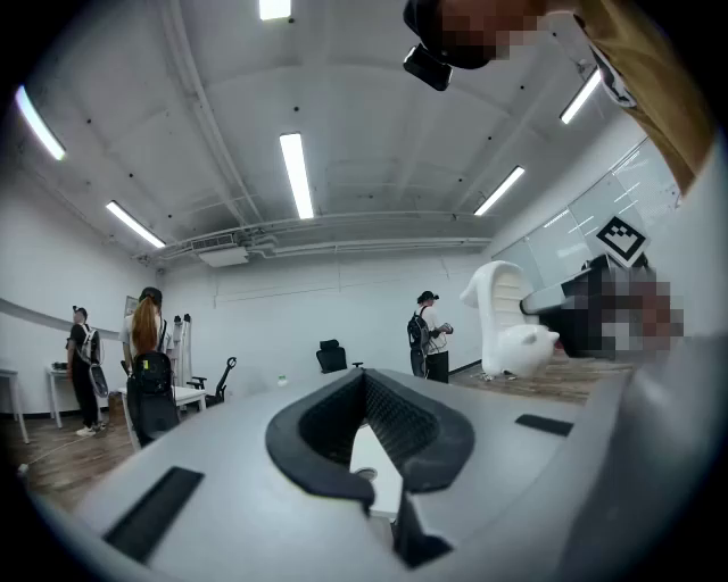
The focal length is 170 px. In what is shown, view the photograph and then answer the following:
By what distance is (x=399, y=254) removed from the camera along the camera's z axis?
375.5cm

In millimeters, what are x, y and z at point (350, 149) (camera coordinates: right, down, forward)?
(-200, -2128, 2203)

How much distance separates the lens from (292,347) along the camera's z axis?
2.834 meters

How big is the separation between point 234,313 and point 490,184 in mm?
6125

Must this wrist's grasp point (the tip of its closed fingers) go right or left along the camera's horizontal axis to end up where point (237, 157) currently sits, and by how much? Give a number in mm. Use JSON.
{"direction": "left", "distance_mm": 1735}

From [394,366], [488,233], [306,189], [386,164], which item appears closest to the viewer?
[306,189]

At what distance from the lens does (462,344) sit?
3321 mm

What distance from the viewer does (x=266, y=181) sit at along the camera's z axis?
7.242 feet

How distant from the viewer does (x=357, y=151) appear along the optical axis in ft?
7.407

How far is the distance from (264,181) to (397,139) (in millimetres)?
2156

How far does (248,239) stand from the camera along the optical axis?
269.7 cm

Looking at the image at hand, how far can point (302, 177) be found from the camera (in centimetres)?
162.4

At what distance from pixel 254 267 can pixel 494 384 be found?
476.9 cm

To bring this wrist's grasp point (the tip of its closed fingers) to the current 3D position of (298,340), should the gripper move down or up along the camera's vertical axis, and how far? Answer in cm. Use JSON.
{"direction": "down", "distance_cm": 88.8}

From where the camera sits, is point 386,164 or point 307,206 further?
point 386,164

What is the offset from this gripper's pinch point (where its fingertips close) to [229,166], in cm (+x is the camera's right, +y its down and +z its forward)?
(-188.8, -175.4, 160.7)

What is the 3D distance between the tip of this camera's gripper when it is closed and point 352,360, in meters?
3.092

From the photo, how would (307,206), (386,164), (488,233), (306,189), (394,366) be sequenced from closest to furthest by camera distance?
(306,189) → (307,206) → (386,164) → (394,366) → (488,233)

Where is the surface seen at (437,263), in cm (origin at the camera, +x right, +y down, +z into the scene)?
(173.0, -58.8, 384.0)

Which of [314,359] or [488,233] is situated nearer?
[314,359]

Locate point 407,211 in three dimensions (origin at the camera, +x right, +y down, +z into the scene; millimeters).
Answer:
(738, -1285, 2704)

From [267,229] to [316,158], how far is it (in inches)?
59.11

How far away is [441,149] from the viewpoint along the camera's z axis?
2.372 m

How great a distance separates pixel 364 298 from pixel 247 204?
107.71 inches

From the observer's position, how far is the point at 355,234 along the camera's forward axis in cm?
347.2

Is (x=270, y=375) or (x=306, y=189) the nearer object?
(x=306, y=189)

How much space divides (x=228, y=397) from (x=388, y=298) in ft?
11.847
